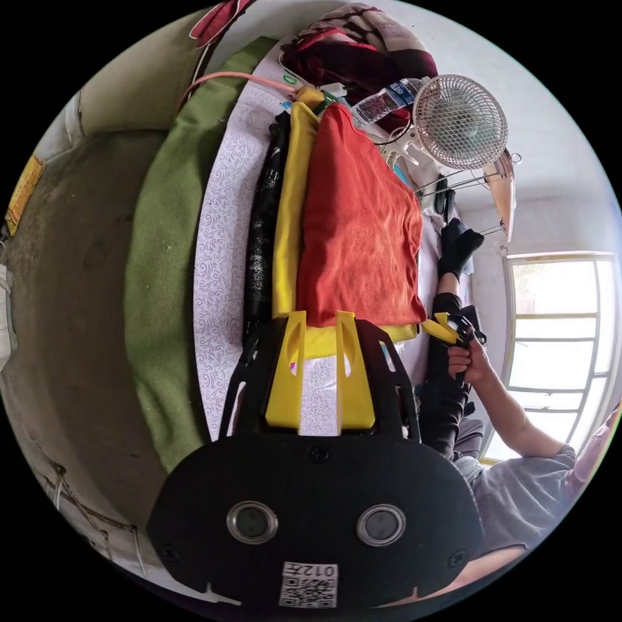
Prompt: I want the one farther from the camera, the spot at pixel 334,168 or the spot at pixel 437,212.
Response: the spot at pixel 437,212

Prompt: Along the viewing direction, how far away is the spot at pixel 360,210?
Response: ~8.1 inches

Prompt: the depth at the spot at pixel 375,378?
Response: ~3.1 inches

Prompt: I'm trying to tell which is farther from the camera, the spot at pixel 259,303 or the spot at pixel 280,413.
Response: the spot at pixel 259,303

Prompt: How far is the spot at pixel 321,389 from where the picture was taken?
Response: ~9.9 inches

